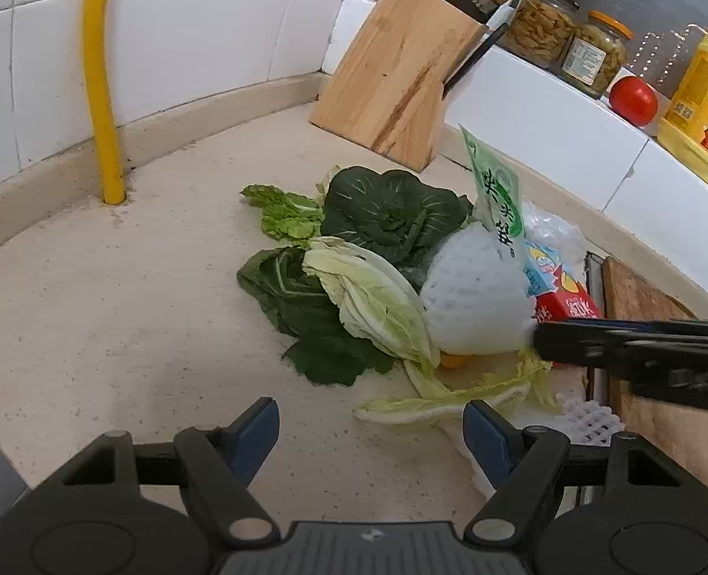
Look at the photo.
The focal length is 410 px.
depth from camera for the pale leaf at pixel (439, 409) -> In camera coordinates, the pale leaf at pixel (439, 409) has a depth of 22.3 cm.
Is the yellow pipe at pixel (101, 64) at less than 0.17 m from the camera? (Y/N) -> N.
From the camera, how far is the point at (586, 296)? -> The camera sees the point at (586, 296) at a depth of 30.7 cm.
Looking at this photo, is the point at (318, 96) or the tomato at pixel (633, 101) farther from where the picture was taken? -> Of the point at (318, 96) and the tomato at pixel (633, 101), the more remote from the camera is the point at (318, 96).
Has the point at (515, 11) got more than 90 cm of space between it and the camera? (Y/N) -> N.
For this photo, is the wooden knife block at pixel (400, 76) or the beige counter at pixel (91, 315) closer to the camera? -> Of the wooden knife block at pixel (400, 76) and the beige counter at pixel (91, 315), the lower depth value goes to the beige counter.
